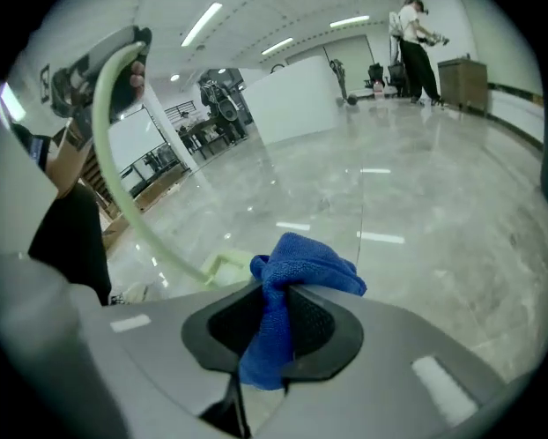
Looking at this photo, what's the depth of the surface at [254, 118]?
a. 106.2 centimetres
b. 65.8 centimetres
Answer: a
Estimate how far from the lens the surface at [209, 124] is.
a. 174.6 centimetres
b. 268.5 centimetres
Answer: b
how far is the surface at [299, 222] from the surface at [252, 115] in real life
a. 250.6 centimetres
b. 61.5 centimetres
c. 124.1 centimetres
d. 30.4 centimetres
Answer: c
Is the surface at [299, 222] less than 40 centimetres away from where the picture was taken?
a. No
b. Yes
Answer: b
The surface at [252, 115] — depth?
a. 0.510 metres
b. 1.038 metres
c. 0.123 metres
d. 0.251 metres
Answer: b
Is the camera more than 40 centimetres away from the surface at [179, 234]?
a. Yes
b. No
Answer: a
